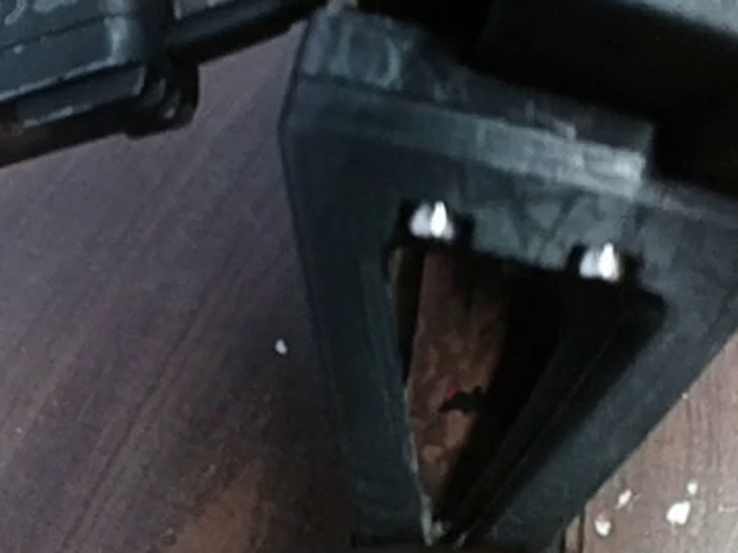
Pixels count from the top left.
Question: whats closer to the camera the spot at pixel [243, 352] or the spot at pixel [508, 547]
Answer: The spot at pixel [508, 547]

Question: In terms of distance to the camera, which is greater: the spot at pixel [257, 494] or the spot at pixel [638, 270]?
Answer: The spot at pixel [257, 494]

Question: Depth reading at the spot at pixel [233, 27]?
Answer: 99 mm

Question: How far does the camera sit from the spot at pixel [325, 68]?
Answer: 78 mm

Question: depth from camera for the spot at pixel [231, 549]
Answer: 124 mm

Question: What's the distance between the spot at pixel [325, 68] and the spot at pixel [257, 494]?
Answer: 87 mm

